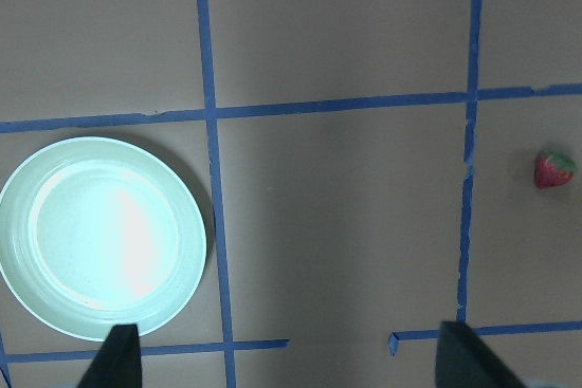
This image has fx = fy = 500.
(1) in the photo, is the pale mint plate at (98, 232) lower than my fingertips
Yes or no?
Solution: No.
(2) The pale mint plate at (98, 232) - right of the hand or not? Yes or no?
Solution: no
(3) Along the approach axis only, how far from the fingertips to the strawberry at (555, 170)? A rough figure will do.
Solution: About 30 centimeters along the axis.
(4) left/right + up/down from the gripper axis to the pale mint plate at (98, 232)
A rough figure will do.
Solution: It's 16 centimeters left and 4 centimeters down.
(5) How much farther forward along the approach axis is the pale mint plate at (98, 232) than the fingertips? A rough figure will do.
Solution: Roughly 31 centimeters ahead of the tips.
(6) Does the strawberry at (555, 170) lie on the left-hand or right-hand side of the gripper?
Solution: Right, I think.
